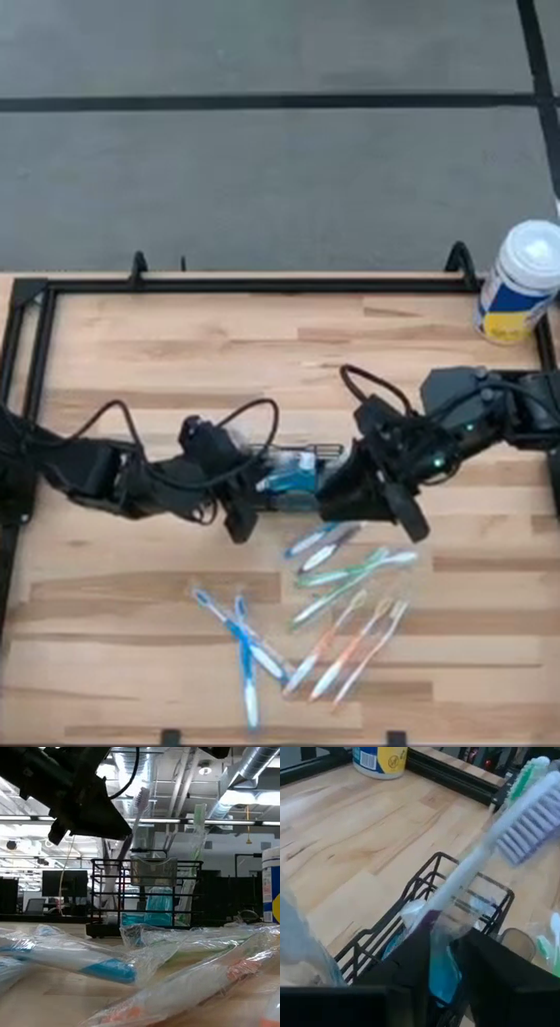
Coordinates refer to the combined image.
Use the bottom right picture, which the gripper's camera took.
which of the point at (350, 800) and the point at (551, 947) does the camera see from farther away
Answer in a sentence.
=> The point at (350, 800) is the more distant one.
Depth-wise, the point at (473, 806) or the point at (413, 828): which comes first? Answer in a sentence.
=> The point at (413, 828) is nearer.
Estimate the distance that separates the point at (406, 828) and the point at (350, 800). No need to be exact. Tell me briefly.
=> Just about 115 millimetres.
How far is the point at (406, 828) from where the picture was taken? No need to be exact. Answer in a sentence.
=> It's about 414 millimetres away.
